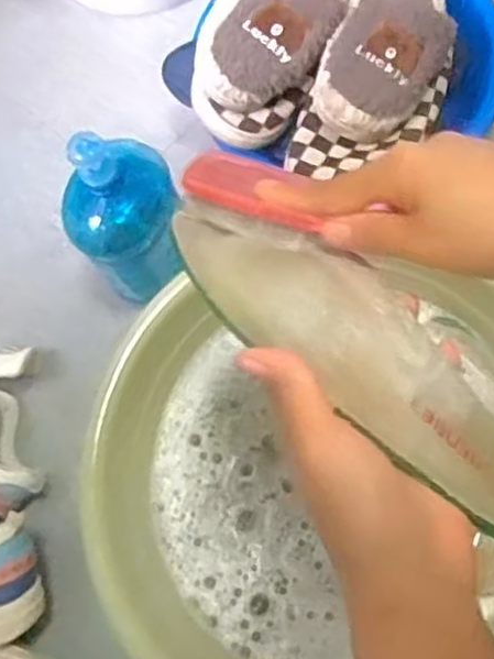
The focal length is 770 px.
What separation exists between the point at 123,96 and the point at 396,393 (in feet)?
2.26

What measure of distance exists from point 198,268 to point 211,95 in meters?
0.42

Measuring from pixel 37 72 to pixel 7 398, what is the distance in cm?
40.7

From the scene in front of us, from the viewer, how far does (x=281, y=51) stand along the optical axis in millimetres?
715

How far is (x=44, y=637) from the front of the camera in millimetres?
736

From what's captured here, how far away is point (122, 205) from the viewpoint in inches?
27.08

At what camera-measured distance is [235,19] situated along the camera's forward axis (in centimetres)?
72.0

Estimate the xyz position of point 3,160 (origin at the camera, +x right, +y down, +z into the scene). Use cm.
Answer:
(-28.5, -20.4, 92.0)

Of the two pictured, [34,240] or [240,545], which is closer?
[240,545]

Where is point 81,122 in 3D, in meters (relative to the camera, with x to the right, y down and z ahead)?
(-0.198, -0.253, 0.925)

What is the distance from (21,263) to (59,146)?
0.15 m

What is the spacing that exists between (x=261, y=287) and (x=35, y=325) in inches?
21.64

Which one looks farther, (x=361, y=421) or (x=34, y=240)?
(x=34, y=240)

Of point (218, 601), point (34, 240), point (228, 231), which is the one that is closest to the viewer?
point (228, 231)

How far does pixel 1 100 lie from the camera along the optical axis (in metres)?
0.94

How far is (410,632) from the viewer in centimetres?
28.8

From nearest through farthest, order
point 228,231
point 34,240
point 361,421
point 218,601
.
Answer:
1. point 361,421
2. point 228,231
3. point 218,601
4. point 34,240

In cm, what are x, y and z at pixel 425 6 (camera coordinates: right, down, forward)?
(17.2, -31.3, 69.4)

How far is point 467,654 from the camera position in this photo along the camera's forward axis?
28.7 cm

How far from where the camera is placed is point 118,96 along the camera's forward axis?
92.5cm

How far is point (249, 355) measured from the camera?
0.33 meters

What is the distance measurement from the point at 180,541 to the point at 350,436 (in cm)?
41.7
